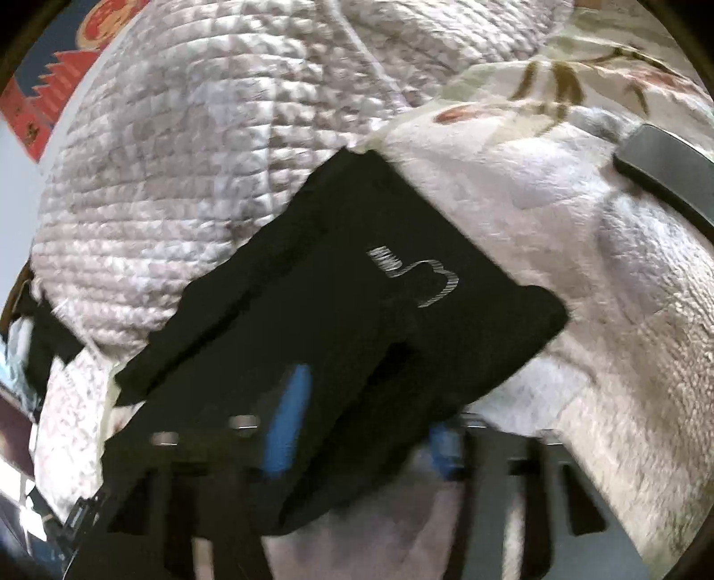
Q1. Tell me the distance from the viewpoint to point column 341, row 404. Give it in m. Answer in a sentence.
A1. The z-distance from the camera to point column 341, row 404 is 0.124 m.

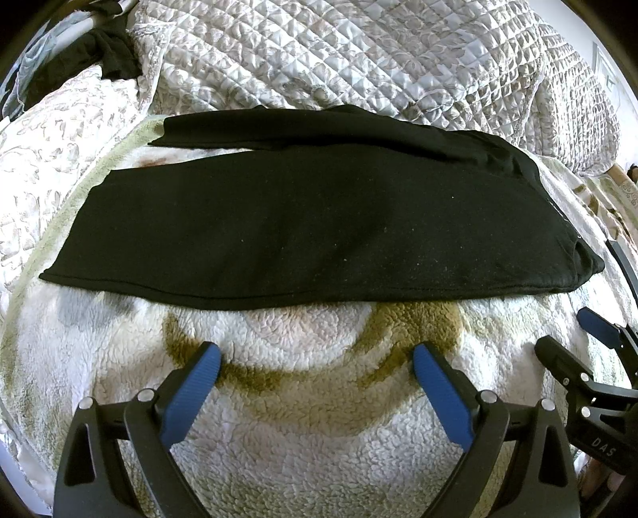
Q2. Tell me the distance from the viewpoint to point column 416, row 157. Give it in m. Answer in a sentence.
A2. The z-distance from the camera to point column 416, row 157 is 0.229 m.

